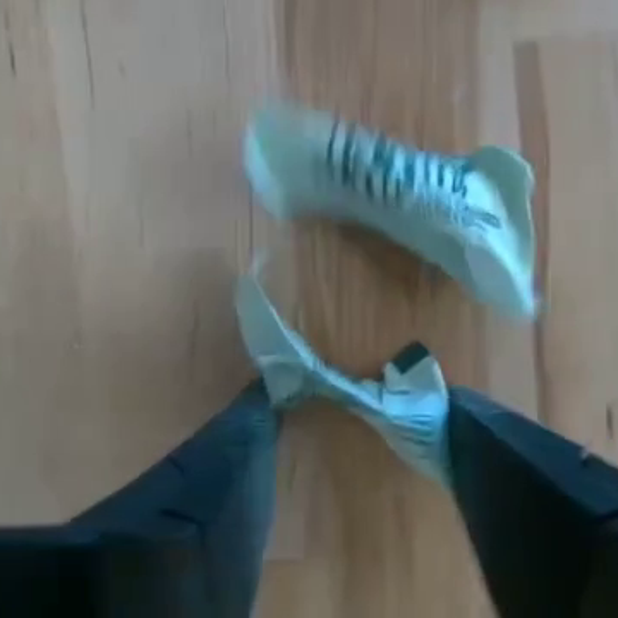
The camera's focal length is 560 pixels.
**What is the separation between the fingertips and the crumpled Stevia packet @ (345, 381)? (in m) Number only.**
0.018

